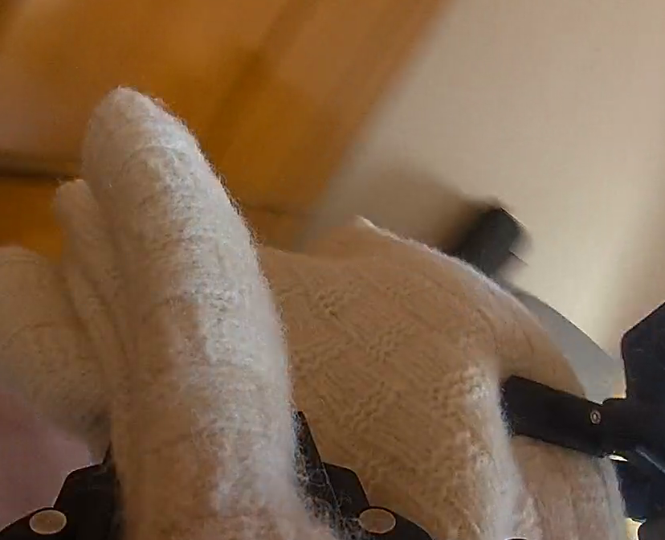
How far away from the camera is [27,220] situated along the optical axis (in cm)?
41.8

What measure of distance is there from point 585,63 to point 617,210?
0.41m

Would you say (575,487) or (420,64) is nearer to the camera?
(575,487)

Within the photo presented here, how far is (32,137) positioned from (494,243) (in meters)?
1.02

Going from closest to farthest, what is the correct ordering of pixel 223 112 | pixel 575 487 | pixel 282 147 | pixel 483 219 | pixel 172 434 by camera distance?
pixel 172 434, pixel 575 487, pixel 223 112, pixel 282 147, pixel 483 219

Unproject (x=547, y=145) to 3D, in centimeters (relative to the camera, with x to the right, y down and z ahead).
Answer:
(60.6, -33.8, 123.9)

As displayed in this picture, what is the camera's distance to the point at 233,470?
73mm

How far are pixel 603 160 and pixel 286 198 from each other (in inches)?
35.36

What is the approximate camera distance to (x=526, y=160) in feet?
4.11

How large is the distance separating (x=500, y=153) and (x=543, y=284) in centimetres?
36.0

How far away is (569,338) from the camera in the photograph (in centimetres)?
107.0

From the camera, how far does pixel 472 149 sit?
127.8cm

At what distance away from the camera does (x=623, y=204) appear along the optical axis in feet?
3.96

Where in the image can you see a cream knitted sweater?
[385, 375]

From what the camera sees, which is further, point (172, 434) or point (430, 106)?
point (430, 106)

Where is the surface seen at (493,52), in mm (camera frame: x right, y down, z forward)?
(482, -599, 1246)

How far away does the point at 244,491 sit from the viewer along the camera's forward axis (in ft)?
0.23

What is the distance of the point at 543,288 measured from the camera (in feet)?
4.14
